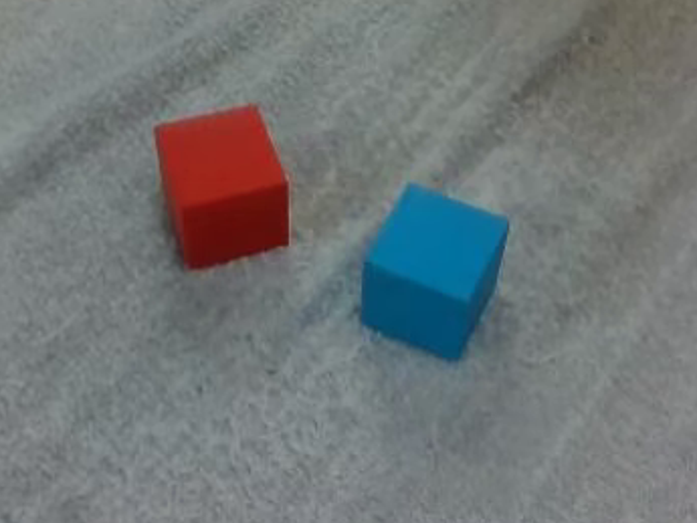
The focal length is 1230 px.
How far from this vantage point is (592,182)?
0.507 meters

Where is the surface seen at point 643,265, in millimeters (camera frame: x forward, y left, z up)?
(482, -117, -2)

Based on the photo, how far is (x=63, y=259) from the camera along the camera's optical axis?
47.9 cm

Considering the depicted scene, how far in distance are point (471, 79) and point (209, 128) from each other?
0.436 ft

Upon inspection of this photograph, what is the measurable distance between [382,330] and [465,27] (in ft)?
0.573

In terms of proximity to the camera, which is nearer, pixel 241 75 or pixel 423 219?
pixel 423 219

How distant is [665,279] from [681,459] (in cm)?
8.0

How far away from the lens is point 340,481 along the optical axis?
1.394 feet

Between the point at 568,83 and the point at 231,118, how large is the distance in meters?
0.160

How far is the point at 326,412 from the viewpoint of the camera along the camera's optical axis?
44.1 cm

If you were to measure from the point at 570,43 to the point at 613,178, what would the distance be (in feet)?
0.266

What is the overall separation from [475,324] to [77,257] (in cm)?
15.5

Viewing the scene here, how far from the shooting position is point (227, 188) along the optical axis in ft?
1.485

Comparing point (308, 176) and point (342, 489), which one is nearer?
point (342, 489)

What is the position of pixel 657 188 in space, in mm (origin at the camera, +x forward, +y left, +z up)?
(506, -128, 30)

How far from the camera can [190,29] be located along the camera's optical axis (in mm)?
556

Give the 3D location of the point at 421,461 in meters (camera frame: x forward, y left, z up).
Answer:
(0.430, -0.025, -0.070)

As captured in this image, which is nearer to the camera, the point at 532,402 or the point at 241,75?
the point at 532,402

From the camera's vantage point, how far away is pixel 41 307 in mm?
465

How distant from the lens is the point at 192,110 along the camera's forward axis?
0.527 m

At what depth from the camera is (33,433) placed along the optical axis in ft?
1.420
